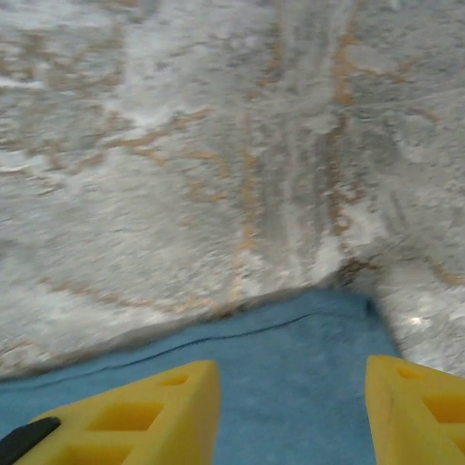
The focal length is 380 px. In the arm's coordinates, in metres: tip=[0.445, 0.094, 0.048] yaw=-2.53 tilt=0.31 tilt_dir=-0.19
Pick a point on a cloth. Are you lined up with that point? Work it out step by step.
Cloth: at (290, 357)
Going straight down, the gripper lands at: (311, 323)
Error right in the image ≈ -0.008 m
Error up in the image ≈ -0.013 m
Image right, in the arm's axes = (cos(yaw), sin(yaw)) = (cos(-2.53), sin(-2.53)) = (-0.819, -0.574)
Image up, in the arm's axes = (-sin(yaw), cos(yaw)) = (0.574, -0.819)
Move = error right · image right + error up · image up = -0.008 · (-0.819, -0.574) + (-0.013) · (0.574, -0.819) = (-0.001, 0.015) m
Goal = tip + move = (0.445, 0.094) + (-0.001, 0.015) = (0.444, 0.109) m
Distance to move = √((-0.001)² + 0.015²) = 0.015 m
Lined up (within 0.02 m)? 0.015 < 0.02, so yes
